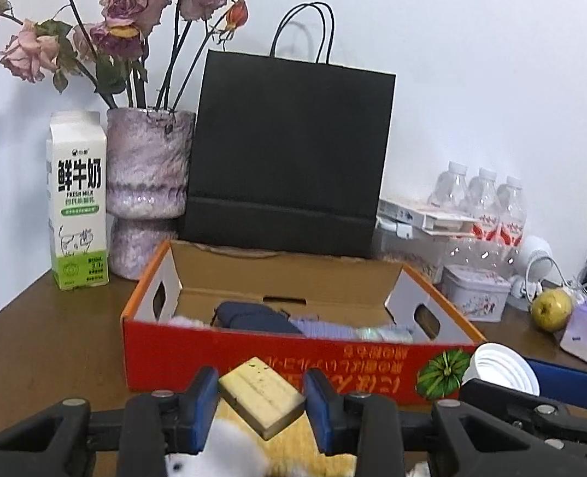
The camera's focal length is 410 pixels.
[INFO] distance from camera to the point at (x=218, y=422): 23.1cm.
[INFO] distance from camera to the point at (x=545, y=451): 6.3cm.
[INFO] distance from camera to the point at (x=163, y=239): 54.5cm.
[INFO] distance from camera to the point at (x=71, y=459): 6.4cm.
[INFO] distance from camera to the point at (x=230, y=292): 53.5cm.
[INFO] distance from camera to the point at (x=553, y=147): 65.9cm.
